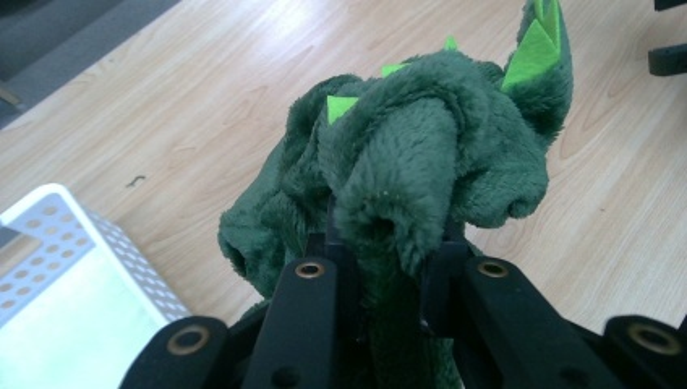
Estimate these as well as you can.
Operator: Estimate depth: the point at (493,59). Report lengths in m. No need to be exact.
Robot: Around 0.36 m
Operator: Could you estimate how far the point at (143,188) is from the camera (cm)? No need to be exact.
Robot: Around 33 cm
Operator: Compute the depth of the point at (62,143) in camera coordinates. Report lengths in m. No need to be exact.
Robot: Around 0.36 m
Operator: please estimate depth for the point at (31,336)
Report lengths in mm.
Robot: Around 288 mm
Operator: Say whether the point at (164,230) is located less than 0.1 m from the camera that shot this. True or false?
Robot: False
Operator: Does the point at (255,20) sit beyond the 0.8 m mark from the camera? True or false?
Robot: False
